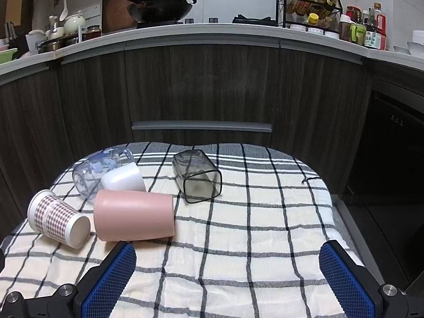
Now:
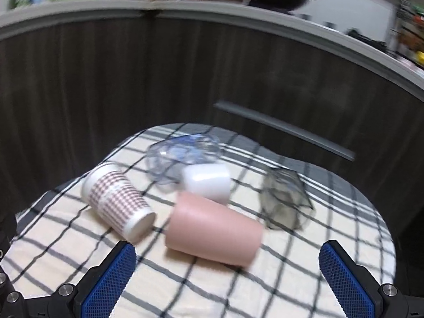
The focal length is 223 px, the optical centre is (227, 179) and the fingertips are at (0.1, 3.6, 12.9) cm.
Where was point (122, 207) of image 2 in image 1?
[59, 218]
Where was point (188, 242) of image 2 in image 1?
[114, 229]
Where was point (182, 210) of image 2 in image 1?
[102, 205]
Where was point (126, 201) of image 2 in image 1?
[61, 213]
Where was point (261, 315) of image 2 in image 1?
[199, 273]
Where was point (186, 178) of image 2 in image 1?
[103, 182]
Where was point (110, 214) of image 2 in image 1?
[52, 228]
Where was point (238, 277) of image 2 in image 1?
[170, 248]
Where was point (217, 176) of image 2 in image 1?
[129, 173]
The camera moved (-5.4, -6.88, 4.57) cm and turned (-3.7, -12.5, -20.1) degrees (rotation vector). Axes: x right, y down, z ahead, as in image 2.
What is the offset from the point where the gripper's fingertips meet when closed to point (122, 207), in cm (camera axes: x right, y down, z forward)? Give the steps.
In image 1: (59, 218)
Lens distortion: too large to triangulate
Depth ≈ 24.0 cm
Right of the camera ≈ -12.4 cm
Down from the camera ≈ 3.3 cm
Offset = (right, down, depth) - fingertips = (-12.4, 3.3, 24.0) - (0.1, 3.6, 12.9) = (-12.5, -0.3, 11.1) cm
Between the fingers? no
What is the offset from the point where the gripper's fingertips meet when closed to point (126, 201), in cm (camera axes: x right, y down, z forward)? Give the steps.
In image 1: (61, 213)
Lens distortion: too large to triangulate
Depth ≈ 24.5 cm
Right of the camera ≈ -12.0 cm
Down from the camera ≈ 2.6 cm
Offset = (right, down, depth) - fingertips = (-12.0, 2.6, 24.5) - (0.1, 3.6, 12.9) = (-12.1, -1.0, 11.6) cm
Between the fingers? no
